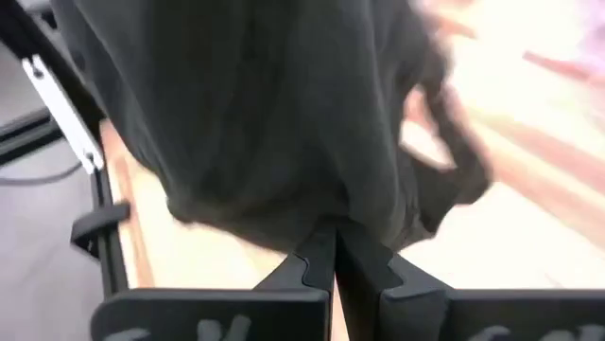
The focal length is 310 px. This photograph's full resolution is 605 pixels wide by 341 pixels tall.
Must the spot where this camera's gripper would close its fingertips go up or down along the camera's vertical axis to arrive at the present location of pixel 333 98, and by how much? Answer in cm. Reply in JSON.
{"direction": "up", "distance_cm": 4.1}

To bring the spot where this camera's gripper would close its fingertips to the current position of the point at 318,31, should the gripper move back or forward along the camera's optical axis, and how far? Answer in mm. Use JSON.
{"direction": "back", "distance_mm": 22}

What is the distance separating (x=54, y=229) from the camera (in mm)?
1503

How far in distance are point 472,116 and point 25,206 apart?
2178 mm

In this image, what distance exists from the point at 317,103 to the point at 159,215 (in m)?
0.274

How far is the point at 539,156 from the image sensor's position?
27.8 cm

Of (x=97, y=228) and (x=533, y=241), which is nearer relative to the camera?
(x=533, y=241)

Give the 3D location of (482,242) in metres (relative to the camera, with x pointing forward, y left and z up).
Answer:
(0.237, -0.140, -0.054)

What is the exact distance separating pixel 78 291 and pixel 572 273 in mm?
1571

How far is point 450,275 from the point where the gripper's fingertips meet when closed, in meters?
0.163

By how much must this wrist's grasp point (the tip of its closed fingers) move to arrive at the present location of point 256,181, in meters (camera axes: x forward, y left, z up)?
(0.003, 0.027, 0.015)

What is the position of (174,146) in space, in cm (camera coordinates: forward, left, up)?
(10.6, 4.5, 0.9)

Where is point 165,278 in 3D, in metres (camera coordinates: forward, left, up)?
(0.265, 0.119, -0.092)

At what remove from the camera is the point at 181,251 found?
28.0 centimetres

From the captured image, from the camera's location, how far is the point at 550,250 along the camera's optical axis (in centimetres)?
22.3

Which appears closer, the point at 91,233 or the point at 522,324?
the point at 522,324

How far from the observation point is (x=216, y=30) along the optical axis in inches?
3.54

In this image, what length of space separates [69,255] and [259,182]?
1689mm

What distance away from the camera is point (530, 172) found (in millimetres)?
269

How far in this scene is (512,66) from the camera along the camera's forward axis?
36.8cm

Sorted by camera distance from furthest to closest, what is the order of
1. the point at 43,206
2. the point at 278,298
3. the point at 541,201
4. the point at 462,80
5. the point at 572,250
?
1. the point at 43,206
2. the point at 462,80
3. the point at 541,201
4. the point at 572,250
5. the point at 278,298

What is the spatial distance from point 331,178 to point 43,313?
1.615 metres

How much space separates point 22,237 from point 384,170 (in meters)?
2.024

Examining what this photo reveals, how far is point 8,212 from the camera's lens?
5.415 ft

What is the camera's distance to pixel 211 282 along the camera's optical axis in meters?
0.255

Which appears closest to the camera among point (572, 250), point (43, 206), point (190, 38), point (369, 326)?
point (369, 326)

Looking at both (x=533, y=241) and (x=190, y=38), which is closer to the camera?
(x=190, y=38)
